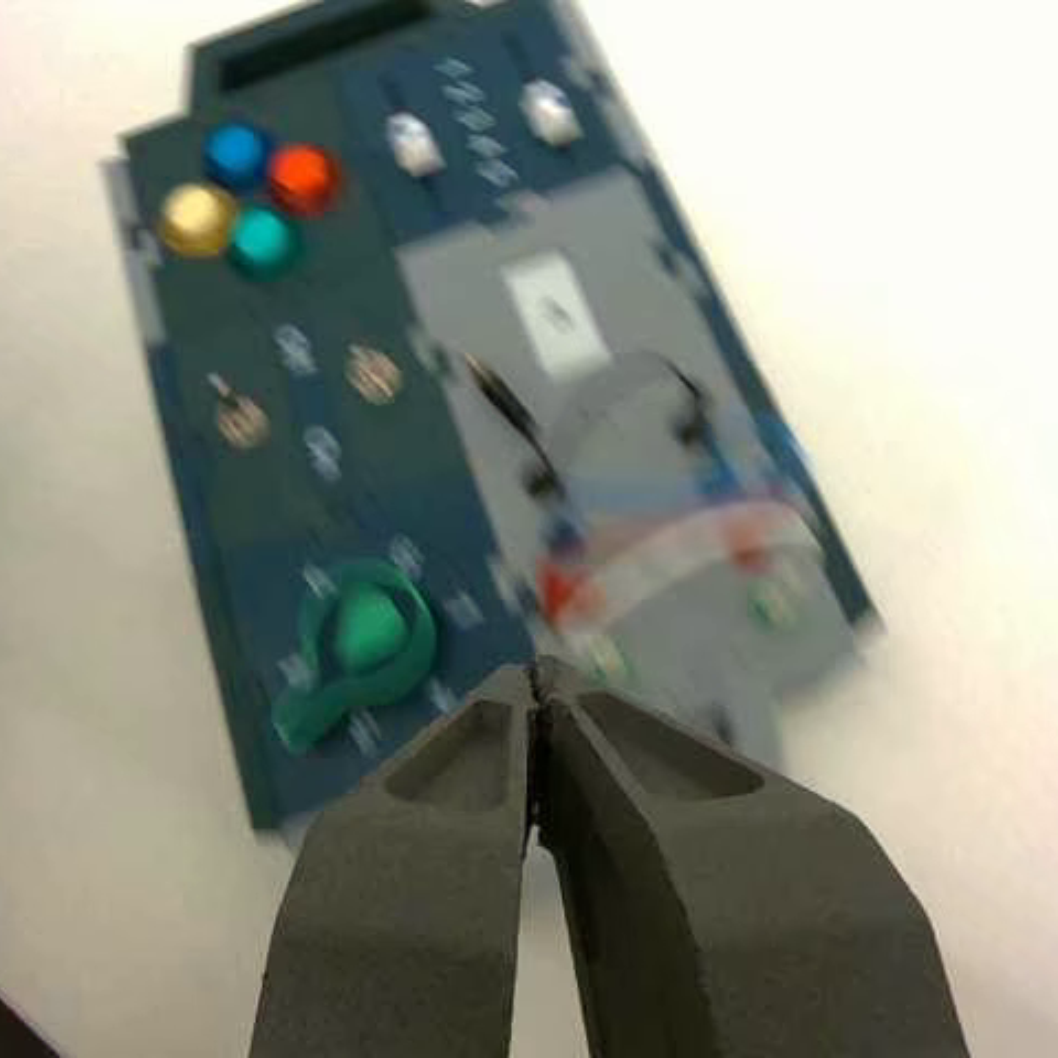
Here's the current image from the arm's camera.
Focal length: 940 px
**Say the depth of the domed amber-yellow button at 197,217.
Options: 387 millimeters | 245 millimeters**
387 millimeters

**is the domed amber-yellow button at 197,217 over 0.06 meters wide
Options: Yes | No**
No

